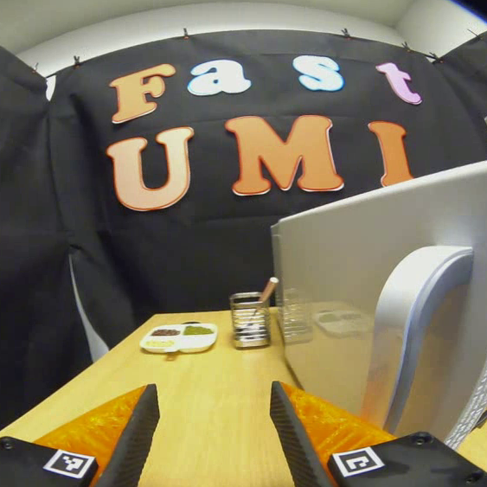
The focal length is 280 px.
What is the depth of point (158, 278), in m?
1.032
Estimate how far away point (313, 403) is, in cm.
11.7
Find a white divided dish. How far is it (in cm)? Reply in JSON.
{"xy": [179, 342], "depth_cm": 60.1}
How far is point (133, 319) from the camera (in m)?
1.171
